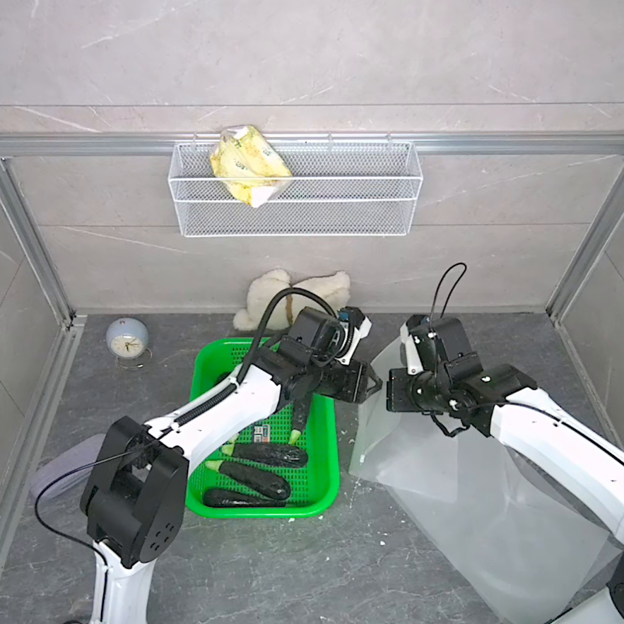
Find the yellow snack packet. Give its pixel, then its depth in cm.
(243, 157), 88.0 cm
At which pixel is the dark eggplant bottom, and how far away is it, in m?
(220, 497), 0.891 m
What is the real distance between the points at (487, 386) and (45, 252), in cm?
95.8
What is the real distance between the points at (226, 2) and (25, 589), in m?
0.973
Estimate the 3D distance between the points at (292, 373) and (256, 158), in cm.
43.3
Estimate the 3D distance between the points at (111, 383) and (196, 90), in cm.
60.1
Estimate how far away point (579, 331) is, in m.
1.241
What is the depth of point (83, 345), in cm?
117.2
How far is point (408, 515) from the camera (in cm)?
91.1
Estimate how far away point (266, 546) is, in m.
0.877
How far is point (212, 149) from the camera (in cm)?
87.5
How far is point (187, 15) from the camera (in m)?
0.785
